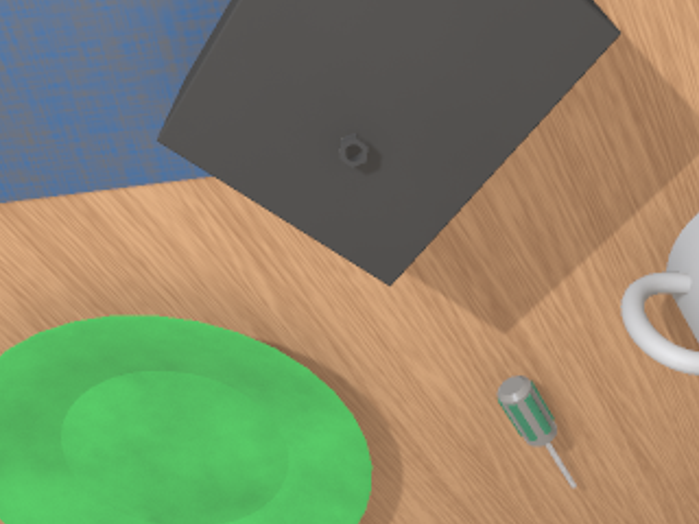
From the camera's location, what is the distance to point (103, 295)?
1.308 feet

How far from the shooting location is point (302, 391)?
1.351ft

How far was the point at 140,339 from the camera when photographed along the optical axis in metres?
0.395

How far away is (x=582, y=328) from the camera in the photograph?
40.9 centimetres

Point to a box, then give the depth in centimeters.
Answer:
(383, 49), 26.8 centimeters

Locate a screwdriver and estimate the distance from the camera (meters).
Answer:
[529, 415], 0.416 meters

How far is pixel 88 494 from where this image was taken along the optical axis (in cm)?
47.3

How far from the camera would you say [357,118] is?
11.05 inches

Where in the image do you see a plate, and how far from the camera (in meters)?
[164,453], 0.454 meters

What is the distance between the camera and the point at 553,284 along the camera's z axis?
39.5cm

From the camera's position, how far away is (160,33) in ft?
1.081
